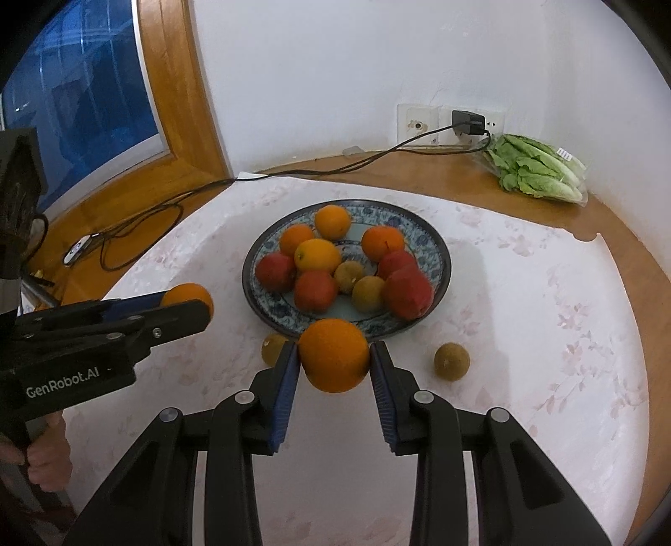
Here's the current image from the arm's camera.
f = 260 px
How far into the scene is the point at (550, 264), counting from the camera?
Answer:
200mm
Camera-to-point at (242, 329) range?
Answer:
193mm
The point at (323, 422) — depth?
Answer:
139mm
